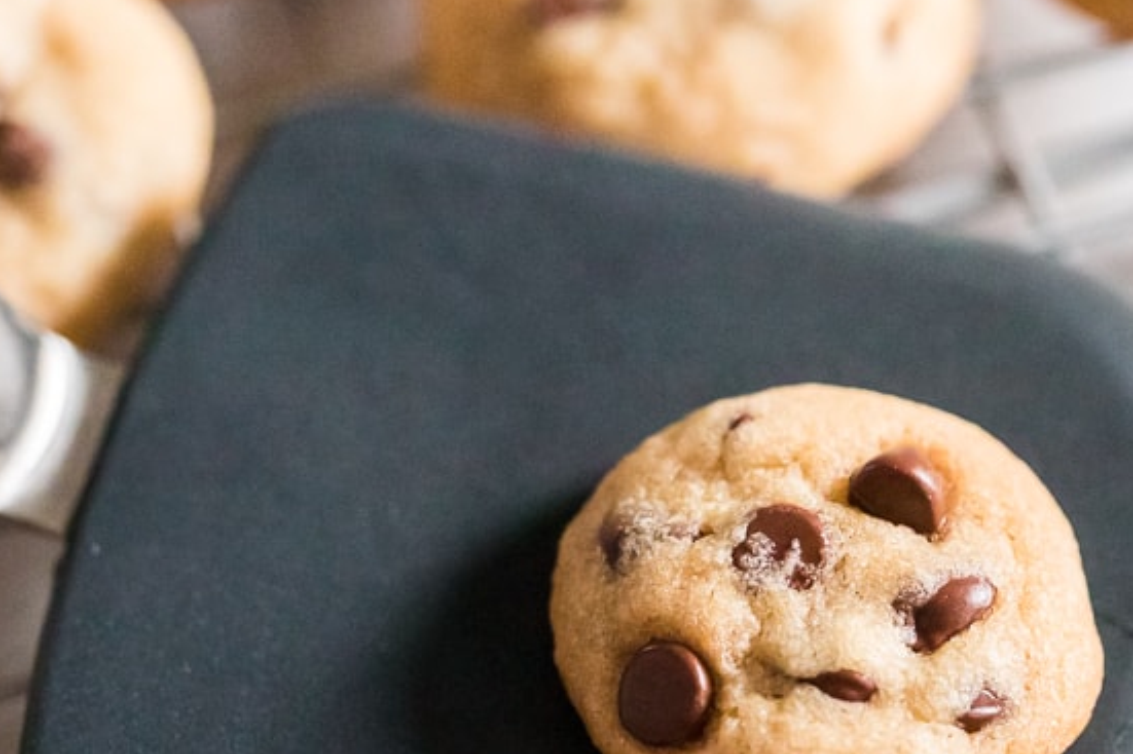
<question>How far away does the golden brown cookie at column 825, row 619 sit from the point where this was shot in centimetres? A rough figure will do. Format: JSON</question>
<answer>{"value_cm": 27}</answer>
